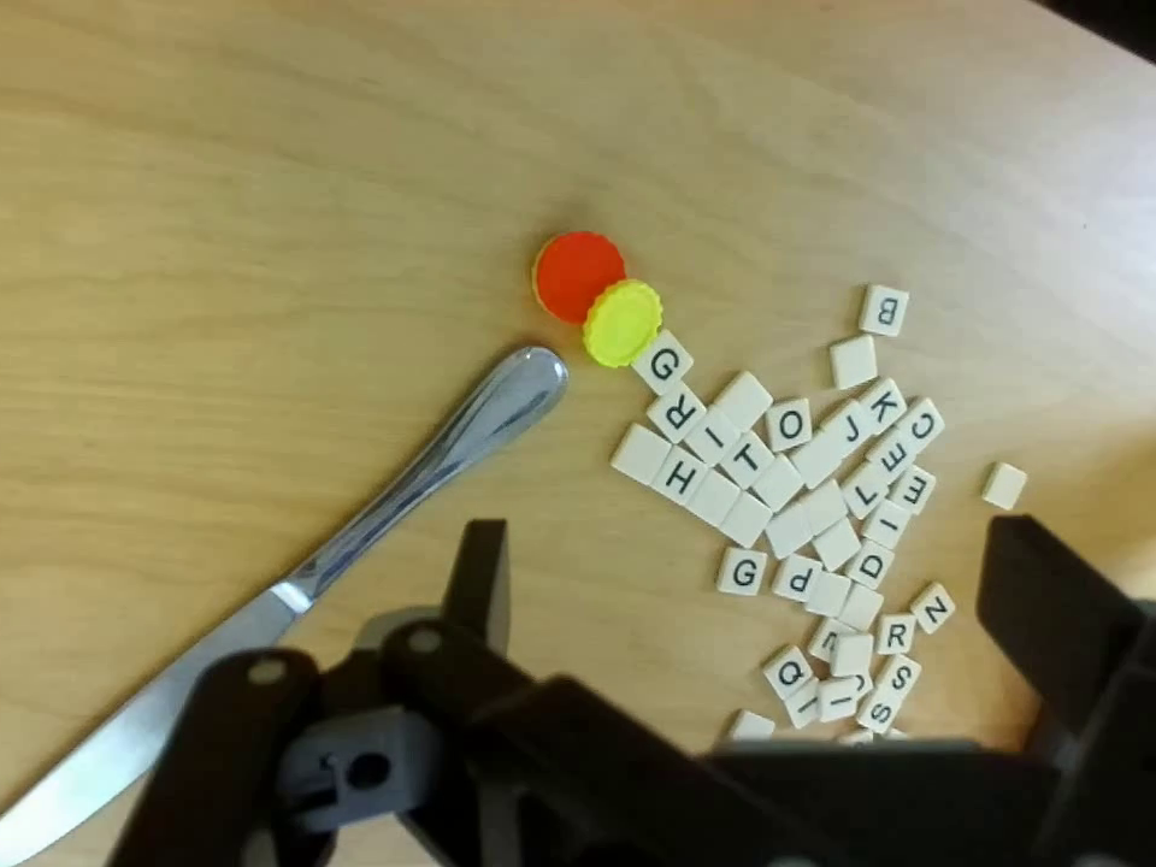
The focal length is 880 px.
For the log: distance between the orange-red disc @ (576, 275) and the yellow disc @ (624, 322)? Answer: 25 mm
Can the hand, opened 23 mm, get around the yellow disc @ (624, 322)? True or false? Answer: false
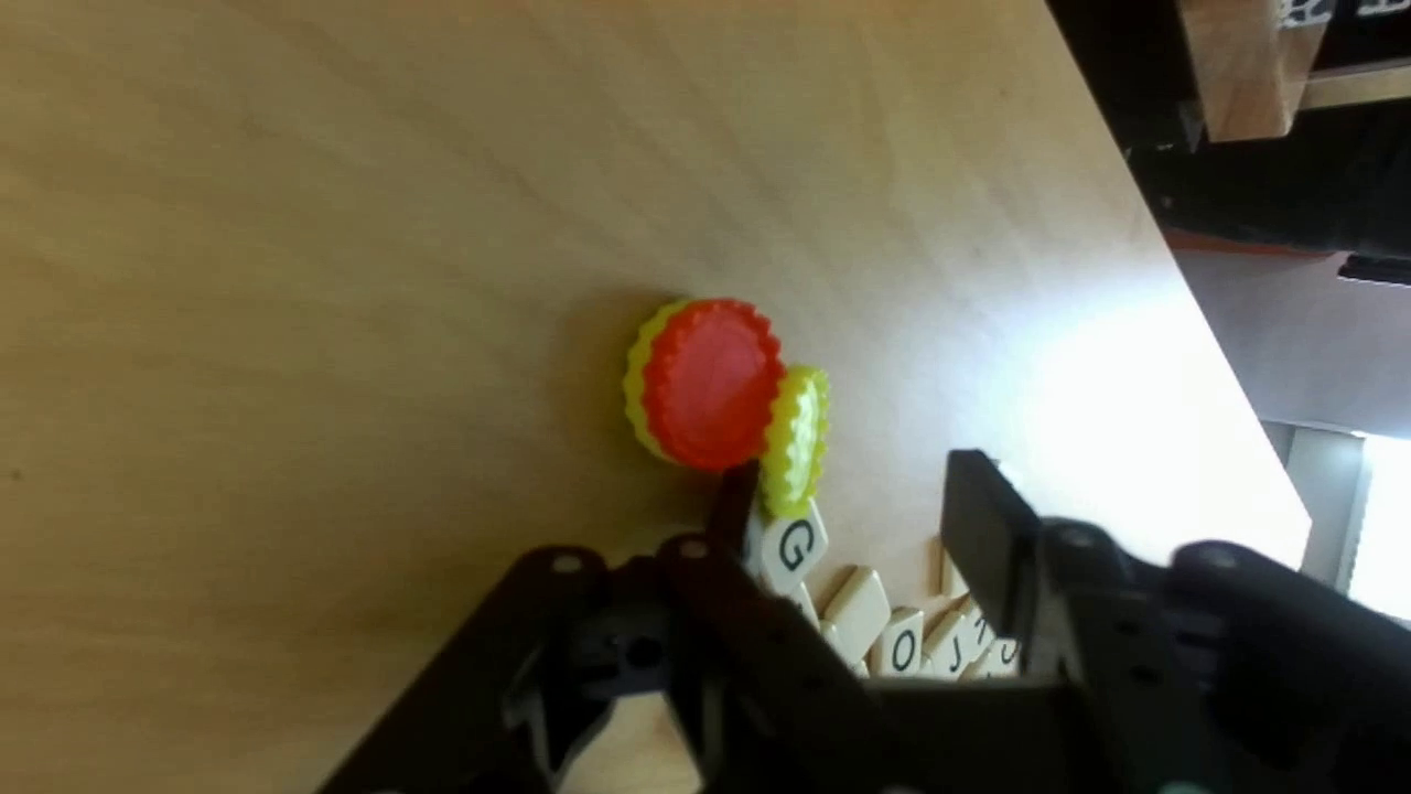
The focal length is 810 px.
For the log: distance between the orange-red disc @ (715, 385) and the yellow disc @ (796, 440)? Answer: 19 mm
